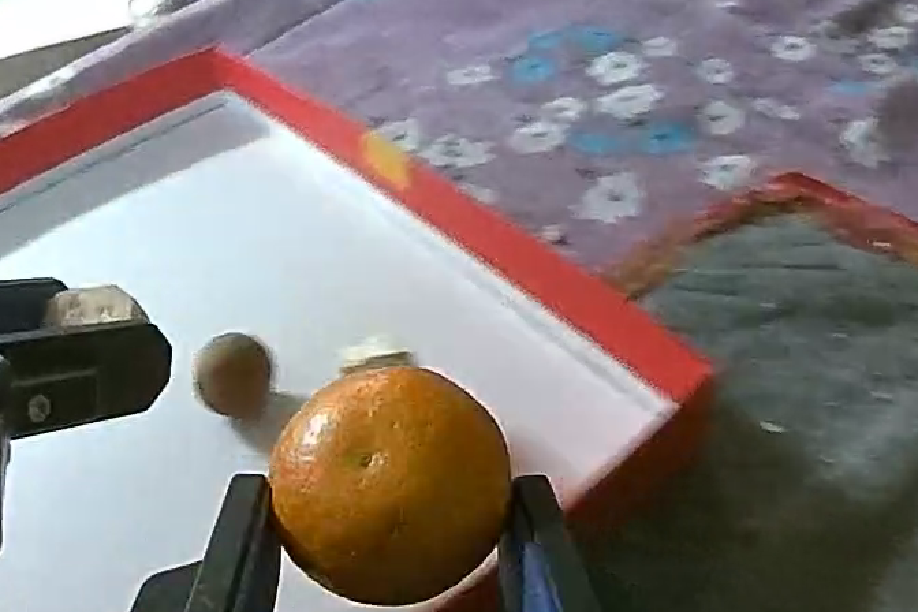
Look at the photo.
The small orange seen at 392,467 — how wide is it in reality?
0.032 metres
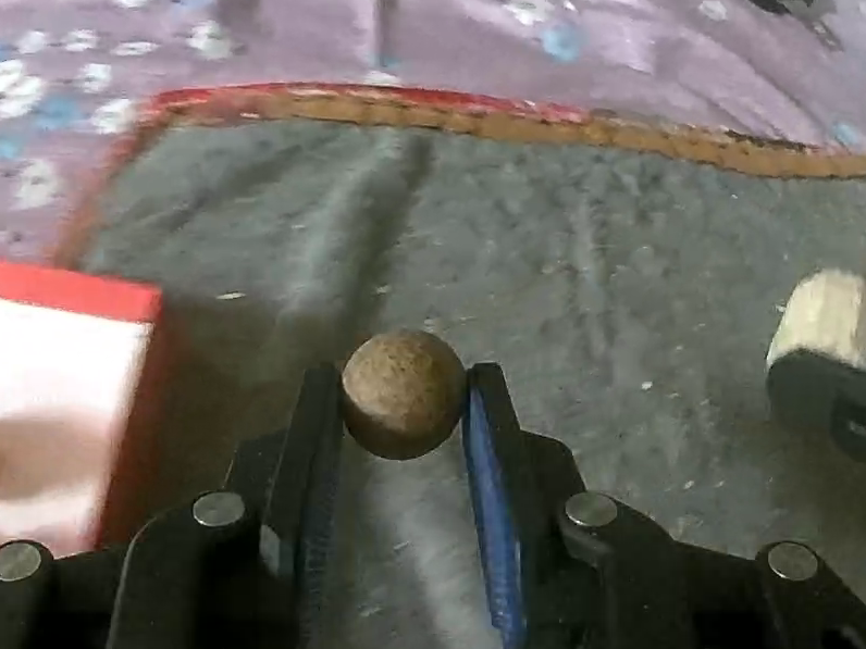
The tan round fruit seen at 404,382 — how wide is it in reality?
0.021 metres
